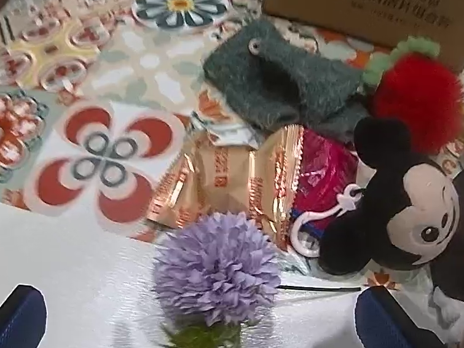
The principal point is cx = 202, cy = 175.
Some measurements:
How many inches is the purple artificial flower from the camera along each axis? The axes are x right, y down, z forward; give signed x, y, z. (0.3, 1.4, 5.9)
